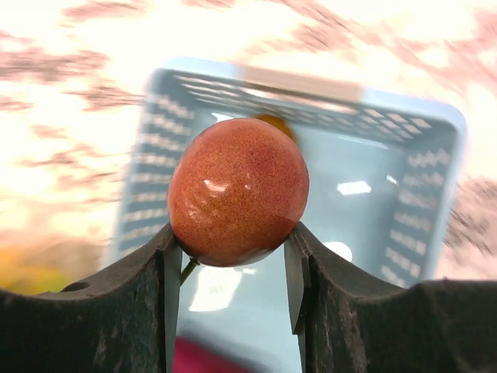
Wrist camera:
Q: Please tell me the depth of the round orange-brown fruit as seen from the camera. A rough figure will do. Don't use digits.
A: one hundred four millimetres
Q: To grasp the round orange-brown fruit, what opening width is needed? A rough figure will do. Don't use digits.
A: fifty millimetres
